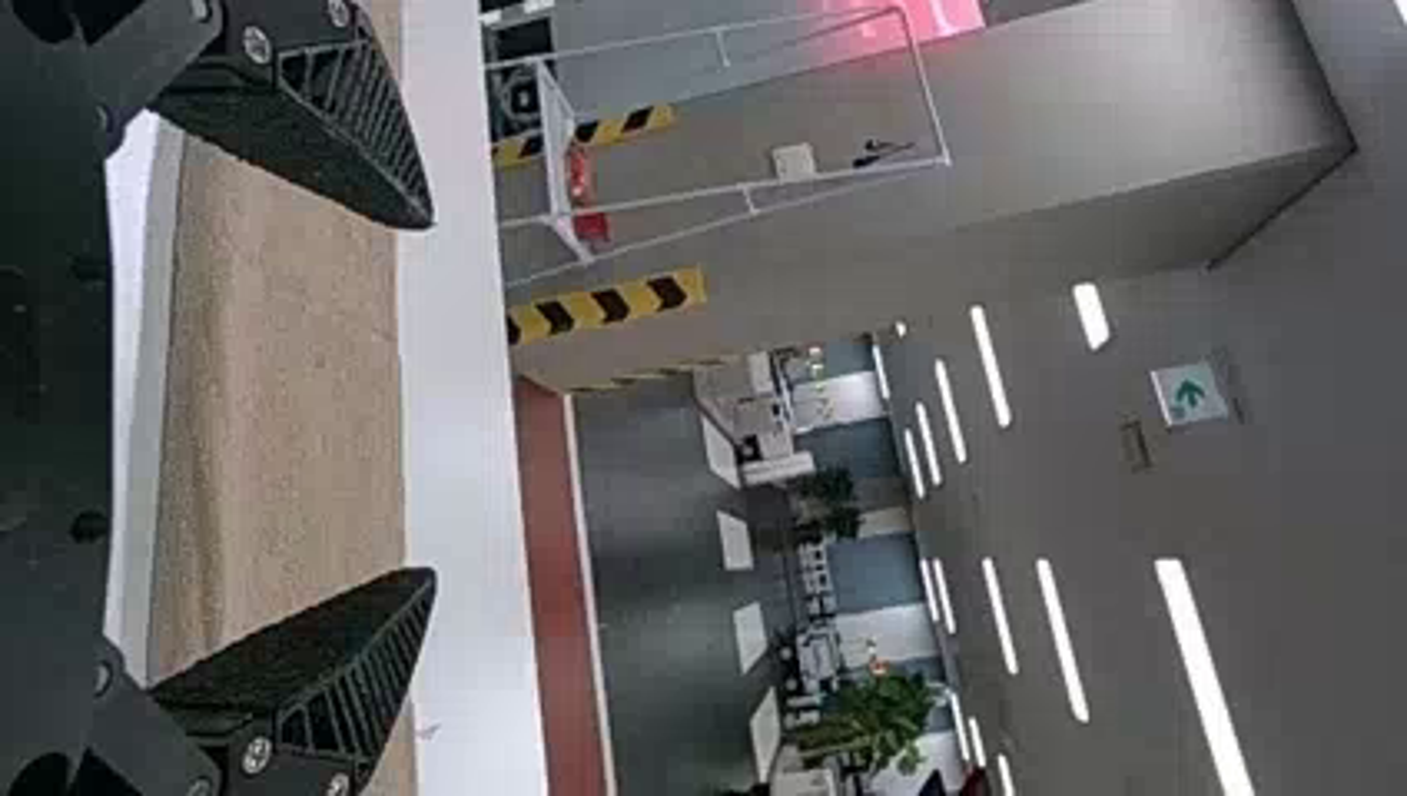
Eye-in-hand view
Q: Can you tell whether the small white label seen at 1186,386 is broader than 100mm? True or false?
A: true
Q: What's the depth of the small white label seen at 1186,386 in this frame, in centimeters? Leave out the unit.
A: 281.3
